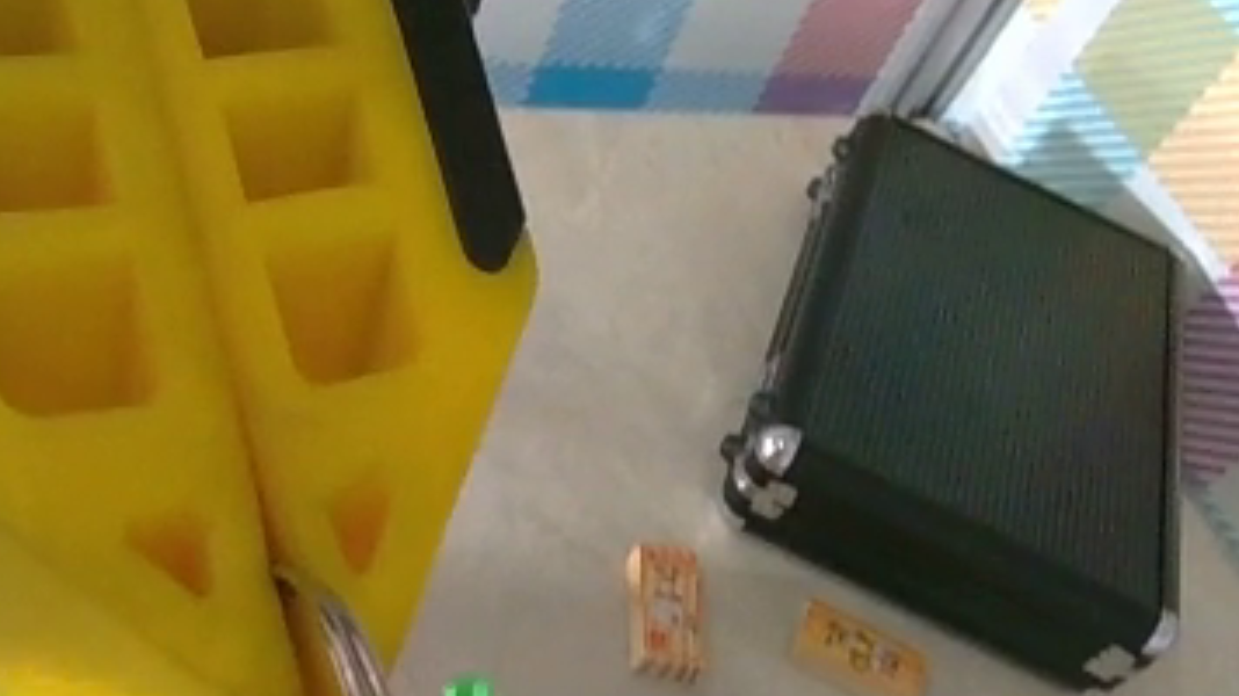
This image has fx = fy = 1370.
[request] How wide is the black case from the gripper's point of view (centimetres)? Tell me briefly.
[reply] Approximately 20.9 cm.
